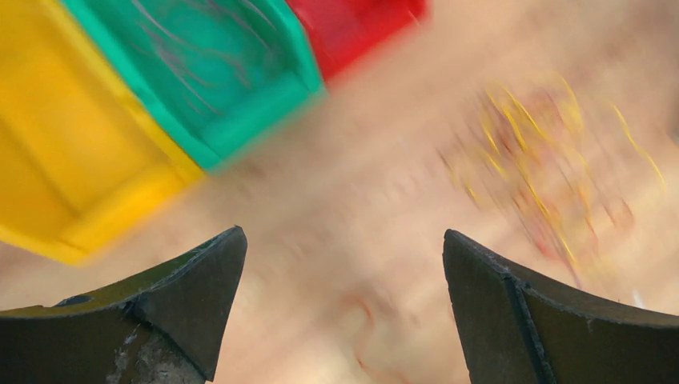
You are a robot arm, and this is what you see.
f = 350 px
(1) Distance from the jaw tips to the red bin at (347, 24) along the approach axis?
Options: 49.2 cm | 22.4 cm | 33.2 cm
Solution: 22.4 cm
